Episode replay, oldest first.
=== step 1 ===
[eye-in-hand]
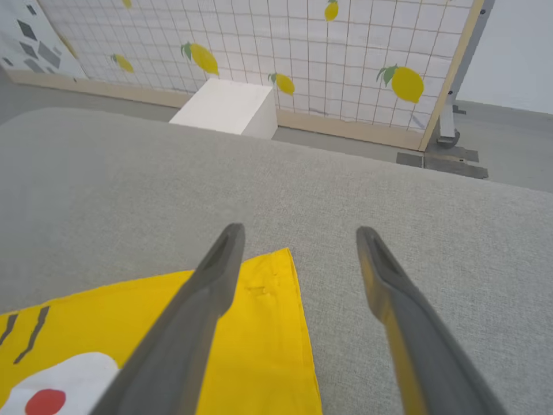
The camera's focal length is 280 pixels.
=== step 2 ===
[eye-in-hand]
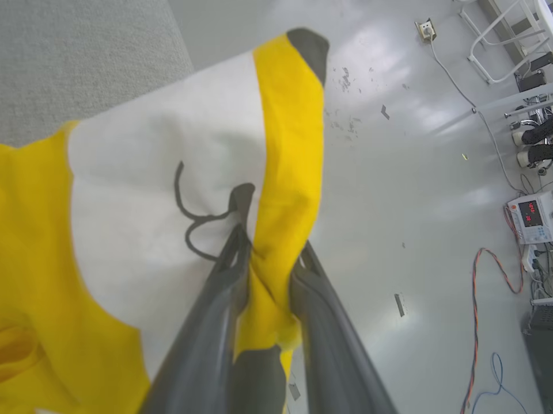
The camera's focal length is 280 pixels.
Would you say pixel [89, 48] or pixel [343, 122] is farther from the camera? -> Pixel [343, 122].
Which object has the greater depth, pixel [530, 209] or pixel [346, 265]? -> Pixel [530, 209].
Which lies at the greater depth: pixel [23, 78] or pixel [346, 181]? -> Pixel [346, 181].
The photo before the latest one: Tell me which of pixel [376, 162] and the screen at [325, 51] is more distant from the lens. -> The screen at [325, 51].
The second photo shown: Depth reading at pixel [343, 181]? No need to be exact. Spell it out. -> Seventy-seven centimetres.
